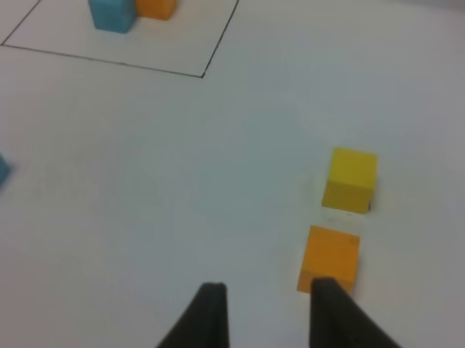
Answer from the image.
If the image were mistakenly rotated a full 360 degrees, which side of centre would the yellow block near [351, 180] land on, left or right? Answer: right
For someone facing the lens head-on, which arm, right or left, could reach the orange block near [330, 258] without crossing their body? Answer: left
